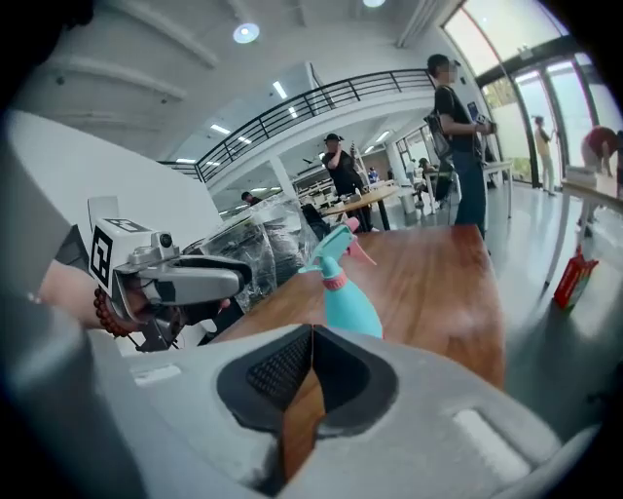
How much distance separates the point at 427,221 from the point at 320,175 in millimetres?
2929

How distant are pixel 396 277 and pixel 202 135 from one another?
561.4 cm

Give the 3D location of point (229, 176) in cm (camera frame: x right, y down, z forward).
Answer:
(-221.6, -195.0, 338.9)

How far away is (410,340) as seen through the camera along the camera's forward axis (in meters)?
0.187

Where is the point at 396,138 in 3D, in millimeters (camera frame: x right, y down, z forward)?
(2948, -3905, 4037)

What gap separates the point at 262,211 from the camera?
61.4 centimetres

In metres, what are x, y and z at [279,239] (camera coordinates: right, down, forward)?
(-0.153, -0.051, 0.681)

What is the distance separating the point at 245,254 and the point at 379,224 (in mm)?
2687

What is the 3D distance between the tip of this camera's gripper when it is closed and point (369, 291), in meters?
0.267

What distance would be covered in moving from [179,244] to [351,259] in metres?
1.852

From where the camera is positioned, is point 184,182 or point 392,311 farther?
point 184,182

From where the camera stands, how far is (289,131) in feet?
9.413

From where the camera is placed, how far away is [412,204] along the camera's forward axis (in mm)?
2622

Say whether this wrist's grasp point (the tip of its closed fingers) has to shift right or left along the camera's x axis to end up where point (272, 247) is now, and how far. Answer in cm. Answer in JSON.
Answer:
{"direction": "left", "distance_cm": 18.0}

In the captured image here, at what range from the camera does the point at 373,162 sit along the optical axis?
4.598 metres

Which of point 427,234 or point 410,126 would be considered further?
point 410,126

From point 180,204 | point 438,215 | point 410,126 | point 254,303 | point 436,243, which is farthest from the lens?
point 410,126

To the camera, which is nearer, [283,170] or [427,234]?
[427,234]

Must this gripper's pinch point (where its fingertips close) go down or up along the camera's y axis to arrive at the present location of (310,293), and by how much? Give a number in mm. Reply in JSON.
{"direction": "down", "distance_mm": 74}

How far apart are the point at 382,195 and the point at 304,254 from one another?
1172mm

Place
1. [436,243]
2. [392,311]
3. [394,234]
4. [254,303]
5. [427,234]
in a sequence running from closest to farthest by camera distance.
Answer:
[392,311] < [436,243] < [427,234] < [394,234] < [254,303]

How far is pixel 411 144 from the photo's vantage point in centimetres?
397.8

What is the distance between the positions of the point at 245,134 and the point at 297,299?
4.537 metres

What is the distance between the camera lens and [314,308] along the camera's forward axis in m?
0.353

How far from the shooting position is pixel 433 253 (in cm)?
33.6

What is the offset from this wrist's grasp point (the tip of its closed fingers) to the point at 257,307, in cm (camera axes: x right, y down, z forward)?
(-17.4, 13.5, 34.5)

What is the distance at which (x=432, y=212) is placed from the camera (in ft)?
7.204
